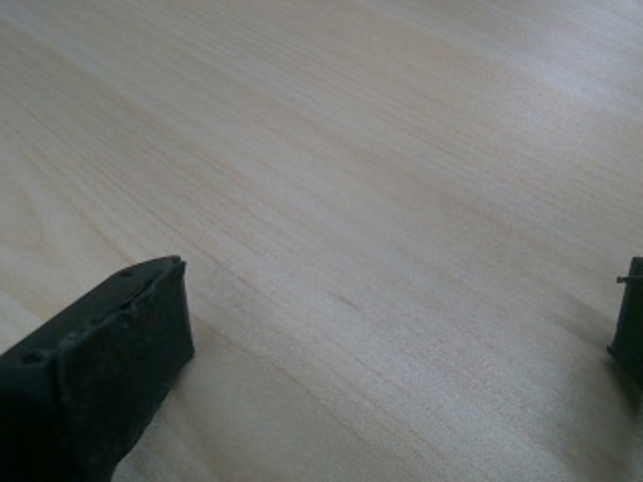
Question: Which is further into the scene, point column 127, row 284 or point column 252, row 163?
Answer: point column 252, row 163

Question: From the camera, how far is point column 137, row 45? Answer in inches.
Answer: 6.1 inches

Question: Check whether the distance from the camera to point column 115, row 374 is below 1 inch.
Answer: no

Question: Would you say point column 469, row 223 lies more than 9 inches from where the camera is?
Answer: no

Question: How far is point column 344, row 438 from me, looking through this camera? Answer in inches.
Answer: 3.5 inches

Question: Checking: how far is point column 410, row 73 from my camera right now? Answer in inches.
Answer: 5.5 inches

